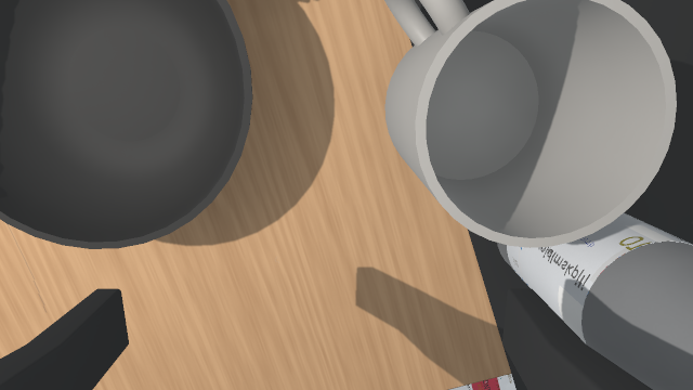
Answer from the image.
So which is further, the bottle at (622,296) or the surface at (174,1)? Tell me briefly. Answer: The surface at (174,1) is more distant.
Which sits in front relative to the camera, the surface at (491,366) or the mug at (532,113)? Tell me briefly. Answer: The mug at (532,113) sits closer.
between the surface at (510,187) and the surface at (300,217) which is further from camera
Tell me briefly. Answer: The surface at (300,217) is further away.
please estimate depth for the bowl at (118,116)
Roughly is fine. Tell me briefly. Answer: The depth is 21cm.
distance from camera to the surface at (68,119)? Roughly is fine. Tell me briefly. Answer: I'd say 21cm.
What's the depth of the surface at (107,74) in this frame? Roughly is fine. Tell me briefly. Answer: Maybe 21cm.
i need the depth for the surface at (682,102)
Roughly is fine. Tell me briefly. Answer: It's roughly 22cm from the lens.
